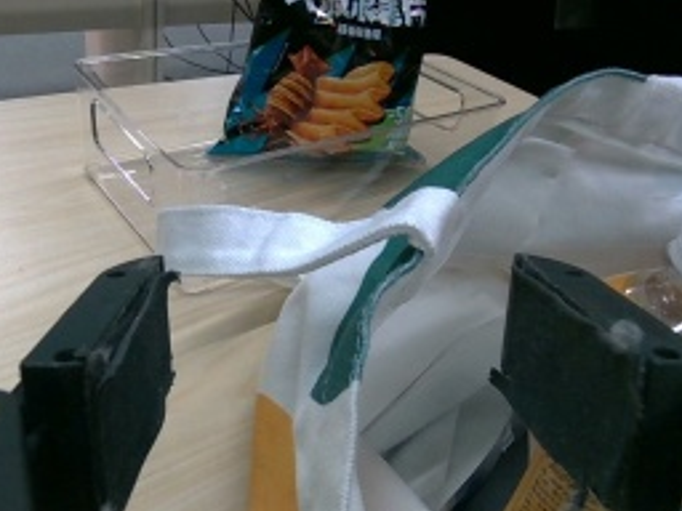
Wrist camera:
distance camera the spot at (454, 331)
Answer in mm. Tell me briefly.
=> In this image, the depth of the spot at (454, 331) is roughly 314 millimetres.
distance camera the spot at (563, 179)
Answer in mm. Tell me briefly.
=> In this image, the depth of the spot at (563, 179) is roughly 284 millimetres.
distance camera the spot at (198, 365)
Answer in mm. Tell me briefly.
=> In this image, the depth of the spot at (198, 365) is roughly 279 millimetres.
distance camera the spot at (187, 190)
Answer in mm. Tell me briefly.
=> In this image, the depth of the spot at (187, 190) is roughly 286 millimetres.
